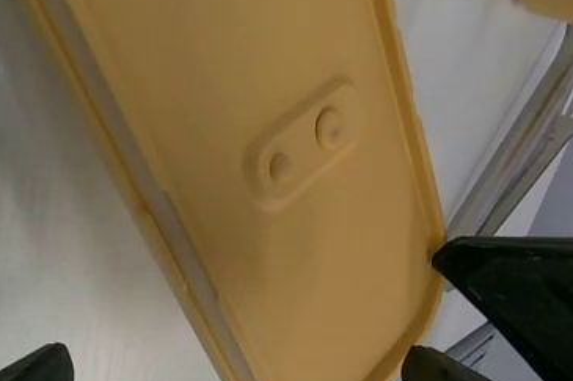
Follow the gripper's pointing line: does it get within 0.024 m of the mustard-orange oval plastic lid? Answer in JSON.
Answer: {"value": false}
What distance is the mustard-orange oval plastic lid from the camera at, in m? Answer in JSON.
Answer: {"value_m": 0.144}
